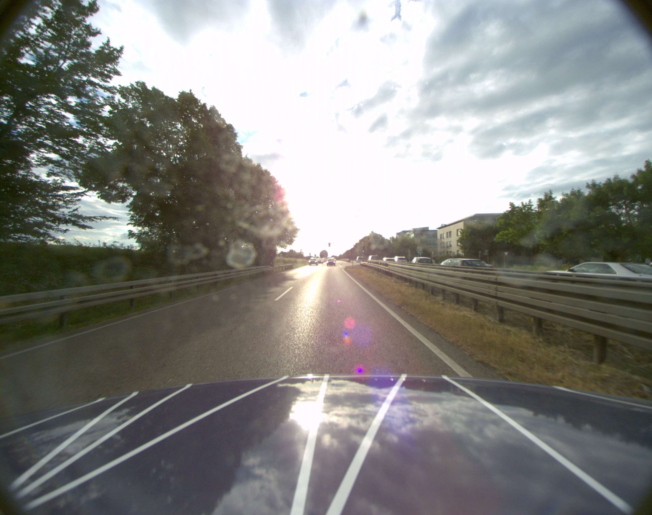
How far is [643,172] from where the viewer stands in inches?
773

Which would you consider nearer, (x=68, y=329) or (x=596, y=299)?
(x=596, y=299)

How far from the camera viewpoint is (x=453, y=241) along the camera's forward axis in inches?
3089

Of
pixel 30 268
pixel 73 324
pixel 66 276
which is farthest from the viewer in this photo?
pixel 66 276

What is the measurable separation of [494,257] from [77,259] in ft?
284

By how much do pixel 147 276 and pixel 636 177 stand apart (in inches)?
1554

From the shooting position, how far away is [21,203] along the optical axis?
26.4 ft

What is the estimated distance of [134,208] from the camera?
15521mm

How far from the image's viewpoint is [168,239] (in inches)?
549

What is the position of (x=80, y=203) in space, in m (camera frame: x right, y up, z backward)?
(-10.29, 2.36, -9.56)

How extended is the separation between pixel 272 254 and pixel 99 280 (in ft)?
62.6

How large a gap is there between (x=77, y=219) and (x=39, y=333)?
22.0 feet

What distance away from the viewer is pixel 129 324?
629cm

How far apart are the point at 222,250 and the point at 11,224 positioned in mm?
14377

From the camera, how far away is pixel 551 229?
25.1 metres

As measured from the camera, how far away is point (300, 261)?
232 feet

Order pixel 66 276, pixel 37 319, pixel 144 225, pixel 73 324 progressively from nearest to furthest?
pixel 37 319 → pixel 73 324 → pixel 66 276 → pixel 144 225

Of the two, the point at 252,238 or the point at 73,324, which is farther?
the point at 252,238

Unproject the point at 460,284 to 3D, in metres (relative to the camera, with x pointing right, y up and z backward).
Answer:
(3.83, -0.71, -6.60)

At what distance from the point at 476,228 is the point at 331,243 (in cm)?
4237

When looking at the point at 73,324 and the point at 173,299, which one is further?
the point at 173,299

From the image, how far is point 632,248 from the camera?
2435 cm

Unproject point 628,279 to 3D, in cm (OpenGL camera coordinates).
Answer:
(1103, -70, -838)
